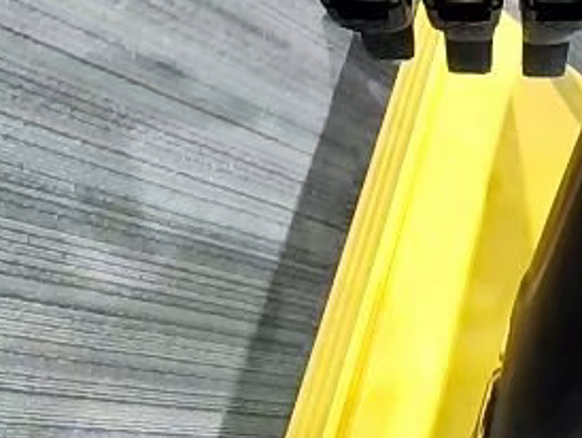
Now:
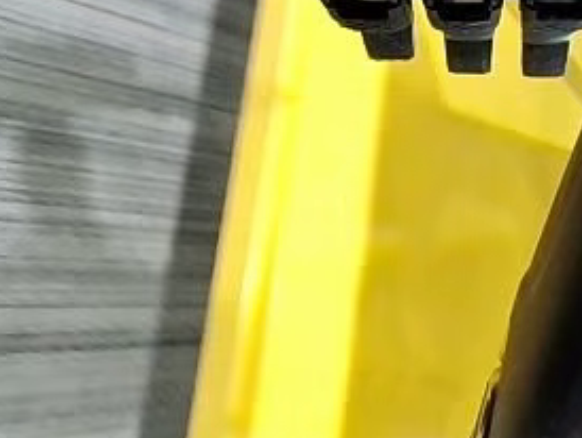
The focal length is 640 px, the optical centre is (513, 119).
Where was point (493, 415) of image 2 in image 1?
on the gripper
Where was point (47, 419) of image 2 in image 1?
out of view
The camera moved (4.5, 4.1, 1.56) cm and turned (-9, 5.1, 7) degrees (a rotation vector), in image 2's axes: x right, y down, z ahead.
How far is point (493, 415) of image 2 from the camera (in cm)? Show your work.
In image 1: it moves with the camera, so can't triangulate
Estimated depth ~ 8.8 cm
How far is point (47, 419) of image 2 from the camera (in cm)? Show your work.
In image 1: out of view, so can't triangulate
Estimated depth ~ 49.9 cm
